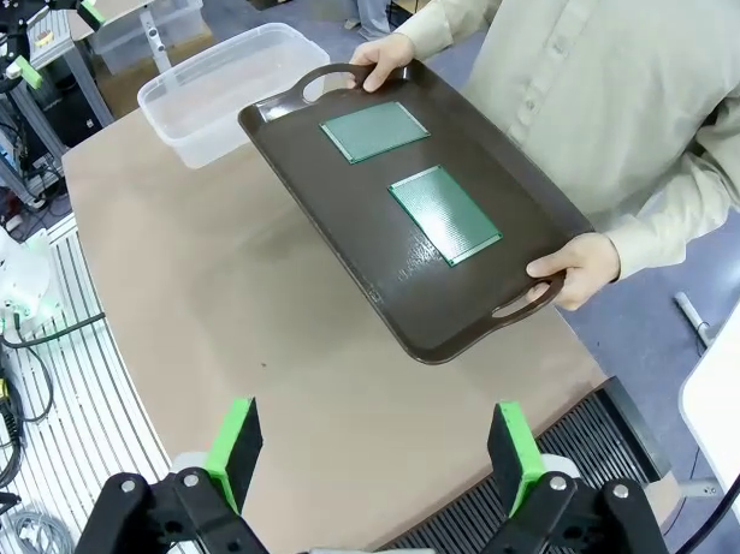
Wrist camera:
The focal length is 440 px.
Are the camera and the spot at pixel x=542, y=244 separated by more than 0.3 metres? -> yes
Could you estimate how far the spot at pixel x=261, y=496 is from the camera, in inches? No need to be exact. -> The spot at pixel x=261, y=496 sits about 20 inches away.
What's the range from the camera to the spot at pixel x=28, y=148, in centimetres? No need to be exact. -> About 155 centimetres from the camera.
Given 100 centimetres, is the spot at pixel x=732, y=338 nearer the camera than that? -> yes
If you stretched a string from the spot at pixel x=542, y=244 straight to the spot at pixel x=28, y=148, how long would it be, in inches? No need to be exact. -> Around 87 inches, point to point.
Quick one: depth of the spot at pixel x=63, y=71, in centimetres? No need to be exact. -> I'd say 173 centimetres.
